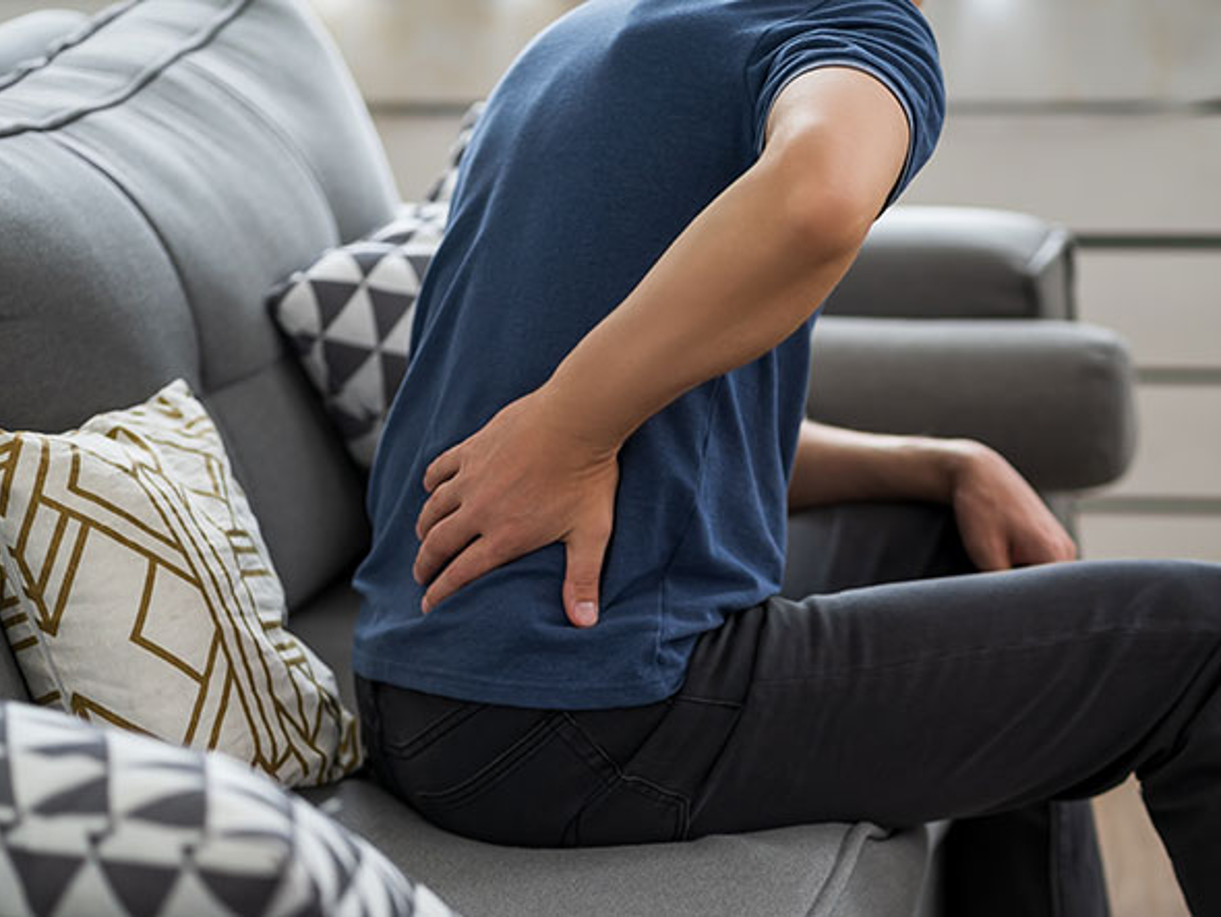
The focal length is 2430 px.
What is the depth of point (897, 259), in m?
3.05
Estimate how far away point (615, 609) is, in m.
1.92
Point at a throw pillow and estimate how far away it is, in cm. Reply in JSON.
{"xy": [367, 309], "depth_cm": 253.6}
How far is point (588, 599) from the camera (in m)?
1.91
